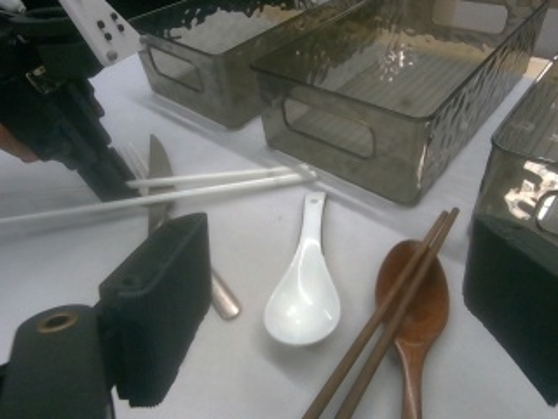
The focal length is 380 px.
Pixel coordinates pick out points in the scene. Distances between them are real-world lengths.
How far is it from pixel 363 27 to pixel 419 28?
0.303ft

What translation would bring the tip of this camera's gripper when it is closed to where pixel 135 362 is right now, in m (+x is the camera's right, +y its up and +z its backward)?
(-0.041, -0.020, 0.044)

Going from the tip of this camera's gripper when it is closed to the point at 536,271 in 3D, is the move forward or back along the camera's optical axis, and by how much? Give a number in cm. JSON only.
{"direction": "back", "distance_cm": 3.9}

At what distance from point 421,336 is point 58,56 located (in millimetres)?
260

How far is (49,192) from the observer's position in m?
0.34

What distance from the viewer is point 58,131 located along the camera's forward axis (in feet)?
0.84

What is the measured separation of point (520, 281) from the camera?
77 mm

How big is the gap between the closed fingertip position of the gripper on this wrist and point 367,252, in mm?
149

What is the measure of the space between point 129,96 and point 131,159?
128mm

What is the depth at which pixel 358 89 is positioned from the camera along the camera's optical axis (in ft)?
1.30

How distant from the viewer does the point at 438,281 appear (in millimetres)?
214

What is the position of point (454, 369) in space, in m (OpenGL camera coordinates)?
(0.092, -0.084, -0.192)

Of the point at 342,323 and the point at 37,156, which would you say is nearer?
the point at 342,323

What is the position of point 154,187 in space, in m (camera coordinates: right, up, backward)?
(-0.103, 0.018, -0.322)

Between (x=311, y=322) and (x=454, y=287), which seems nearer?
(x=311, y=322)

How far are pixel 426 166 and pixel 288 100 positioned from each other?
0.372 feet

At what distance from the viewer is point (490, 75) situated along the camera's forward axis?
0.28 metres

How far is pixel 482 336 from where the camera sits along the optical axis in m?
0.20

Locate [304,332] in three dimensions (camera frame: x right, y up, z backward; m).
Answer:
(0.014, -0.064, -0.198)

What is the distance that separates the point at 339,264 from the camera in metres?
0.25

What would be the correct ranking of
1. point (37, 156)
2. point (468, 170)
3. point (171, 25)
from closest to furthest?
point (37, 156), point (468, 170), point (171, 25)

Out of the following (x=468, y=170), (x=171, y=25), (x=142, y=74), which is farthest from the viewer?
(x=142, y=74)

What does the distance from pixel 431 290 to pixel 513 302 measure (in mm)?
139

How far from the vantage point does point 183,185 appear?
12.85 inches

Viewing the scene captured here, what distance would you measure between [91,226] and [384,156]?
23.1 centimetres

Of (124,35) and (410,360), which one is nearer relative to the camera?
(410,360)

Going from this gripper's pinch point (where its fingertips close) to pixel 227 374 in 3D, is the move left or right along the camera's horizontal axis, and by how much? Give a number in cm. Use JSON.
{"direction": "left", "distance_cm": 4.4}
